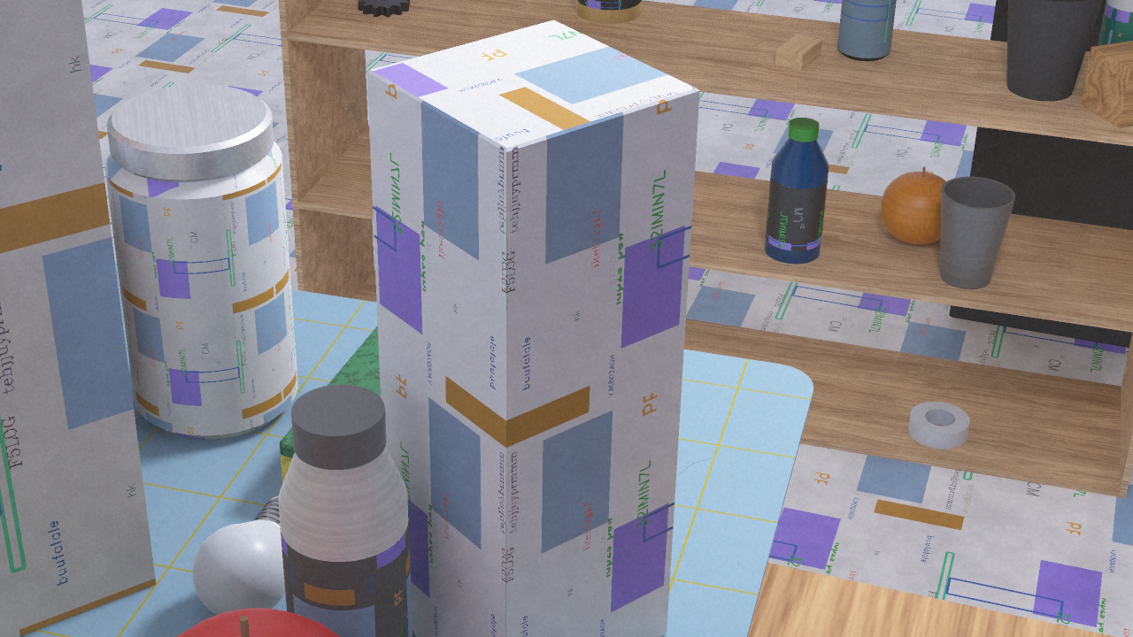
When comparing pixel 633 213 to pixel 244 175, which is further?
pixel 244 175

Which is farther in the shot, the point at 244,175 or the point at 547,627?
the point at 244,175

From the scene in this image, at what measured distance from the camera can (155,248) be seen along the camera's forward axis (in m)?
0.696

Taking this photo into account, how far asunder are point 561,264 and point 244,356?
238mm

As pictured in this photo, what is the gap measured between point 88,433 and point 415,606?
13.0 cm

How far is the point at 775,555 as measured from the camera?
171.8 cm

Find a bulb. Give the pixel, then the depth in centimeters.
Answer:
(242, 564), 62.8 centimeters

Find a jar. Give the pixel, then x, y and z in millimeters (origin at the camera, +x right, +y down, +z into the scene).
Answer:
(203, 259), at (-143, -23, 697)

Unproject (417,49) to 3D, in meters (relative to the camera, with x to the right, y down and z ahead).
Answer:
(-0.149, -0.269, 1.775)

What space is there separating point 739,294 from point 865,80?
480mm

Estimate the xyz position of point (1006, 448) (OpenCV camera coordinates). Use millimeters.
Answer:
(464, 138, 1869)

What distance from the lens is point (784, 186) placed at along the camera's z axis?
1.768 metres

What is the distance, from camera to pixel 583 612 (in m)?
0.608

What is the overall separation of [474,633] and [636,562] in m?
0.061

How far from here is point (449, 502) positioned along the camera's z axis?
58.8 cm

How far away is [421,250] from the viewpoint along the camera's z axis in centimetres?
55.1

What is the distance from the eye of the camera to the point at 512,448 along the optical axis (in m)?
0.550

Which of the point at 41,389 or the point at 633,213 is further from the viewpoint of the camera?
the point at 41,389

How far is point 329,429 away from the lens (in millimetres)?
559
